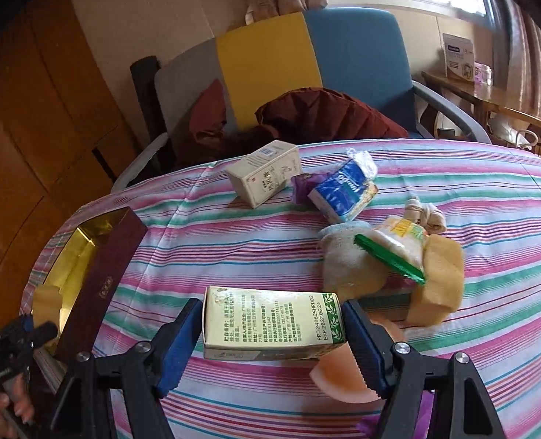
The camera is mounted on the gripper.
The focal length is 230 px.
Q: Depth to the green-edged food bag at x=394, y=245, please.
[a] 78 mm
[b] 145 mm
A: [b]
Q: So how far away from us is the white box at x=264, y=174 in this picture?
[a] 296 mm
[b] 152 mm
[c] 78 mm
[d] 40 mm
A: [a]
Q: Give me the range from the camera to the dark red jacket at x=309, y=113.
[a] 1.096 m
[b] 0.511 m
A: [b]
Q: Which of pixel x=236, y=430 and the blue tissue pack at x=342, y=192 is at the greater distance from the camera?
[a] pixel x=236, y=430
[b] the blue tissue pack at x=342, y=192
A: [b]
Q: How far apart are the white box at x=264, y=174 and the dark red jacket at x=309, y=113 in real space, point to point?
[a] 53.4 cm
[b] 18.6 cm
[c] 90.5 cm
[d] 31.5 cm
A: [d]
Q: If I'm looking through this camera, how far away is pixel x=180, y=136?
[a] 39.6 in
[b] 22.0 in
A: [a]
